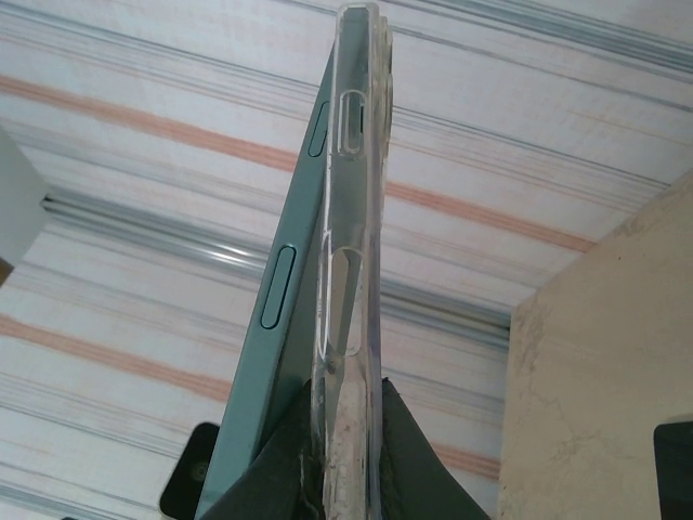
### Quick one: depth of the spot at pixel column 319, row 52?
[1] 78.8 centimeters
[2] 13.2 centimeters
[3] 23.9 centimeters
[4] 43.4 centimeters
4

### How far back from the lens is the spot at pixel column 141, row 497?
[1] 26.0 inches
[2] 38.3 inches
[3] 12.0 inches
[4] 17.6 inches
1

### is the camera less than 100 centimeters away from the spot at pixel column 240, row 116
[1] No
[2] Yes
2

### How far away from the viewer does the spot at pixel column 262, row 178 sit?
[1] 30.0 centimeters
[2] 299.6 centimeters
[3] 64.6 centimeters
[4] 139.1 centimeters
3

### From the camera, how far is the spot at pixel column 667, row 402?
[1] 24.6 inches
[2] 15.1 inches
2

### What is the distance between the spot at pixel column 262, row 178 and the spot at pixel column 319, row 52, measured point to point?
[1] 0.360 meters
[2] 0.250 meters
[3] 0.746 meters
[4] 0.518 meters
2

